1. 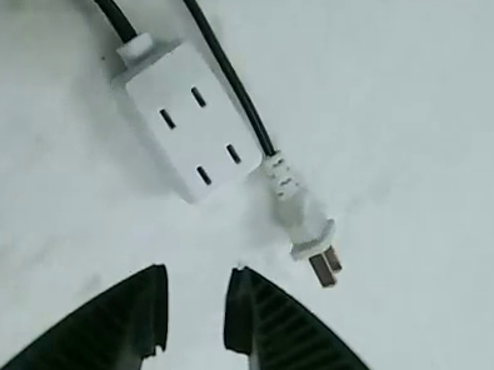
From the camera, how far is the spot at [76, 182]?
The spot at [76, 182] is at a depth of 7 in.
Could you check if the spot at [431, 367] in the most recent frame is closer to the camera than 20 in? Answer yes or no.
Yes.
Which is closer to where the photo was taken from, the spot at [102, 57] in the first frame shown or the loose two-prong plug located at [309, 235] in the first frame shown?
Comparing how far the spot at [102, 57] in the first frame shown and the loose two-prong plug located at [309, 235] in the first frame shown are from the camera, the nearer is the spot at [102, 57] in the first frame shown.
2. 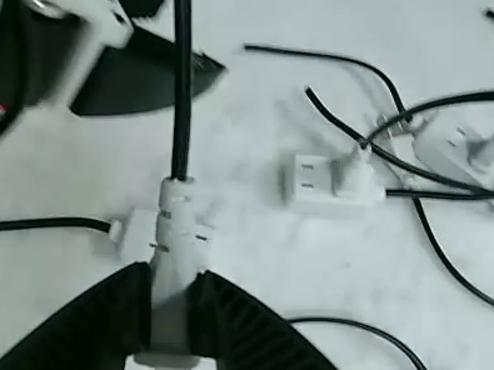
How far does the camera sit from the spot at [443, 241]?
In camera coordinates, the spot at [443, 241] has a depth of 14 in.
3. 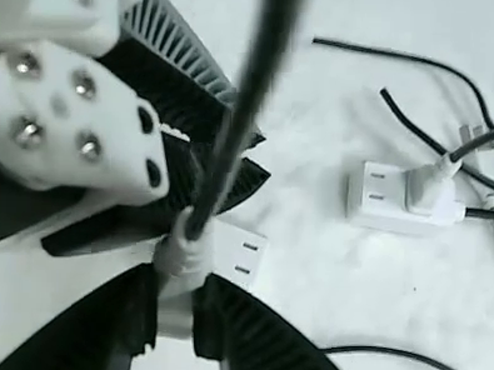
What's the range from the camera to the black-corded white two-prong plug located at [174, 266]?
The black-corded white two-prong plug located at [174, 266] lies at roughly 5 in from the camera.
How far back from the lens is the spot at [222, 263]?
The camera sees the spot at [222, 263] at a depth of 10 in.
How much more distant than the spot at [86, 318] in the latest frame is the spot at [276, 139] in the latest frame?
The additional distance from the camera to the spot at [276, 139] in the latest frame, beyond the spot at [86, 318] in the latest frame, is 7 in.
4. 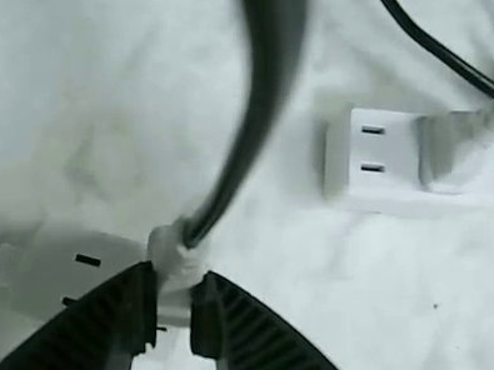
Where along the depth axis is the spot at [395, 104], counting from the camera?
The spot at [395, 104] has a depth from the camera of 8 in.
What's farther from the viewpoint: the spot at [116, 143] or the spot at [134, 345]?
Of the spot at [116, 143] and the spot at [134, 345], the more remote from the camera is the spot at [116, 143].
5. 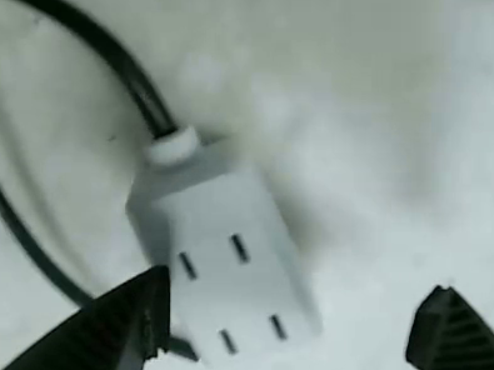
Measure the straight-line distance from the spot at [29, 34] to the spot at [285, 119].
Between the spot at [29, 34] and the spot at [285, 119], the distance is 2 in.
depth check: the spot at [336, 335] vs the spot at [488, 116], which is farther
Comparing the spot at [336, 335] with the spot at [488, 116], the object at greater depth is the spot at [336, 335].
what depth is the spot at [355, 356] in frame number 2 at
The spot at [355, 356] in frame number 2 is at a depth of 12 in.
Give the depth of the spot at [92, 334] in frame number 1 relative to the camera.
The photo places the spot at [92, 334] in frame number 1 at a depth of 4 in.
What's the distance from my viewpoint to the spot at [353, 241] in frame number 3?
The spot at [353, 241] in frame number 3 has a depth from the camera of 11 in.
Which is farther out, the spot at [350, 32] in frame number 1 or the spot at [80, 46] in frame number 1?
Comparing how far the spot at [350, 32] in frame number 1 and the spot at [80, 46] in frame number 1 are from the camera, the farther is the spot at [350, 32] in frame number 1.
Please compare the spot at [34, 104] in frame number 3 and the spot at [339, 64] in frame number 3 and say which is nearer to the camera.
In the comparison between the spot at [34, 104] in frame number 3 and the spot at [339, 64] in frame number 3, the closer to the camera is the spot at [34, 104] in frame number 3.
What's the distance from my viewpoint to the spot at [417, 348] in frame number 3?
Looking through the camera, the spot at [417, 348] in frame number 3 is about 10 in away.
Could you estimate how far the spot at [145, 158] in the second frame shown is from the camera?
Measured from the camera, the spot at [145, 158] in the second frame shown is 13 in away.
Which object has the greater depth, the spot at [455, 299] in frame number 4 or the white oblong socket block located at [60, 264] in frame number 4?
Comparing the spot at [455, 299] in frame number 4 with the white oblong socket block located at [60, 264] in frame number 4, the object at greater depth is the spot at [455, 299] in frame number 4.
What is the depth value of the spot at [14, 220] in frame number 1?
Looking through the camera, the spot at [14, 220] in frame number 1 is about 7 in away.
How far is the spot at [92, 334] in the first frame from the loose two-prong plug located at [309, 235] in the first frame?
A string stretched from the spot at [92, 334] in the first frame to the loose two-prong plug located at [309, 235] in the first frame would measure 5 in.
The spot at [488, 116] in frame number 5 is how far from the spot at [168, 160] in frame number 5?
The real-world distance between the spot at [168, 160] in frame number 5 and the spot at [488, 116] in frame number 5 is approximately 3 in.
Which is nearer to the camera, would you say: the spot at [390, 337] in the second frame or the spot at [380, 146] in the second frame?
Of the spot at [390, 337] in the second frame and the spot at [380, 146] in the second frame, the lower depth value goes to the spot at [390, 337] in the second frame.
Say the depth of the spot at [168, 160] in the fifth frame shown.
The spot at [168, 160] in the fifth frame shown is at a depth of 5 in.
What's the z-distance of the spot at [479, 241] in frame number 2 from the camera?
The spot at [479, 241] in frame number 2 is at a depth of 14 in.
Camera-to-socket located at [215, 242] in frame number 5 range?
The socket located at [215, 242] in frame number 5 has a depth from the camera of 5 in.
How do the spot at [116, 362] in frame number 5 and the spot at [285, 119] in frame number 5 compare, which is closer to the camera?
In the depth comparison of the spot at [116, 362] in frame number 5 and the spot at [285, 119] in frame number 5, the closer one is the spot at [116, 362] in frame number 5.
